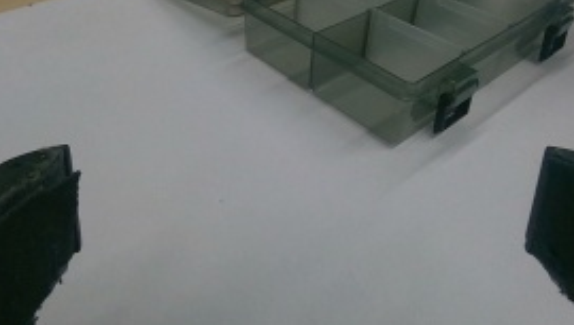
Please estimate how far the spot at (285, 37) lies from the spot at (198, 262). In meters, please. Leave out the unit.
0.146
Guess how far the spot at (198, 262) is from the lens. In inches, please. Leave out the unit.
7.7
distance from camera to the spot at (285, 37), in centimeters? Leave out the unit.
27.4
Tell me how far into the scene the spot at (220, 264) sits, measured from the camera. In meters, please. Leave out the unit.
0.195
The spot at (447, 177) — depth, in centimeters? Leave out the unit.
23.6
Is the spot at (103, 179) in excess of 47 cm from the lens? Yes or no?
No
